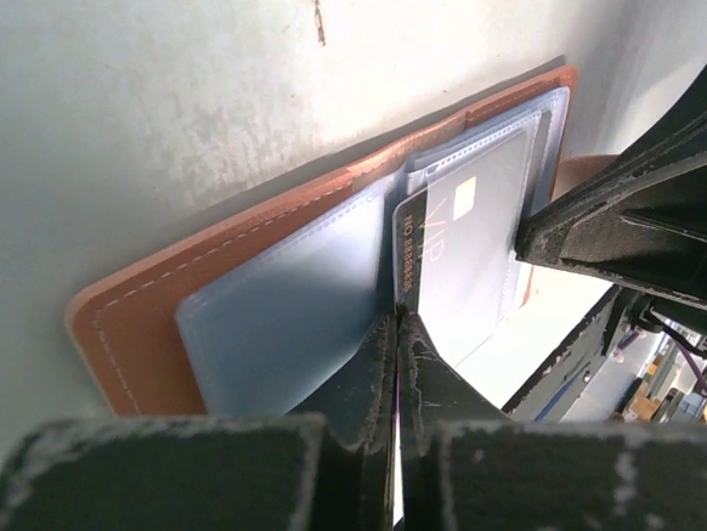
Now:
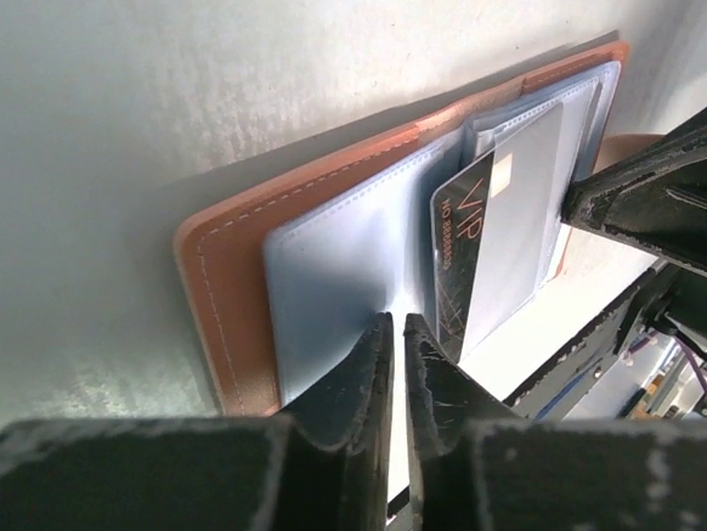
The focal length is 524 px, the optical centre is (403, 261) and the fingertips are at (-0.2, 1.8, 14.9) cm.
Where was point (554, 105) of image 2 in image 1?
[501, 136]
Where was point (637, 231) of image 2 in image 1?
[595, 261]
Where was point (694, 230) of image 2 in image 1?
[653, 253]
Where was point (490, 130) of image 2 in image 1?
[422, 170]
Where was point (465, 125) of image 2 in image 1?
[406, 165]
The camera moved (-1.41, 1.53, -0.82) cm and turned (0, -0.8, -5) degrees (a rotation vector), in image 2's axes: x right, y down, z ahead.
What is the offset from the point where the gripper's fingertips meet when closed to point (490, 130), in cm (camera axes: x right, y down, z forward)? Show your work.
In image 1: (422, 170)
Lens distortion: small
Without the rotation = (422, 170) rotated by (0, 0.8, 5) degrees = (437, 172)
Parallax in x = 437 - 490 = -53 px
Pixels from centre = 437 - 403 = 34 px
Depth = (focal length * move right - pixels from centre * move ahead) / parallax = (524 * (-1.41) - 34 * (-0.82)) / (-53) = (-738.84 - (-27.88)) / (-53) = -710.96 / (-53) = 13.4 cm
Right of the camera = (x - centre x) * depth / focal length = (490 - 403) * 13.4 / 524 = 2.2 cm
Down from the camera = (y - centre y) * depth / focal length = (130 - 261) * 13.4 / 524 = -3.4 cm
Offset = (right, down, depth) - fingertips = (2.2, -3.4, 13.4) - (-0.2, 1.8, 14.9) = (2.4, -5.2, -1.5) cm
Would the fingertips close on that exact spot? no
